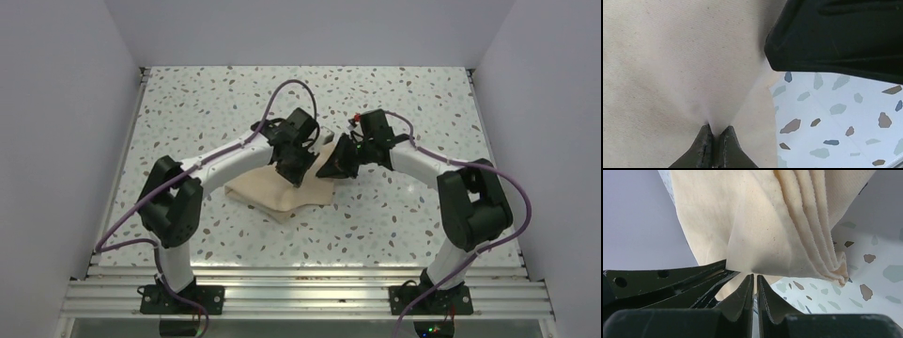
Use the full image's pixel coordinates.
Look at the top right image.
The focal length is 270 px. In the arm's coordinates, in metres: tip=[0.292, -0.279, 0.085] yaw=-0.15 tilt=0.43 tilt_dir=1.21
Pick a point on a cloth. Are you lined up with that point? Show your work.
Cloth: at (633, 40)
Where the gripper would land: (715, 77)
Gap right in the image ~ -0.042 m
Gap up in the image ~ 0.048 m
Image right, in the arm's axes = (cos(yaw), sin(yaw)) = (cos(-0.15), sin(-0.15)) = (0.989, -0.149)
Image up, in the arm's axes = (-sin(yaw), cos(yaw)) = (0.149, 0.989)
Move = gap right * image right + gap up * image up = -0.042 * (0.989, -0.149) + 0.048 * (0.149, 0.989) = (-0.034, 0.054) m
Target = tip + move = (0.292, -0.279) + (-0.034, 0.054) = (0.258, -0.225) m
Distance to move = sqrt((-0.034)**2 + 0.054**2) = 0.064 m
Lined up (within 0.02 m)? 0.064 >= 0.02, so no
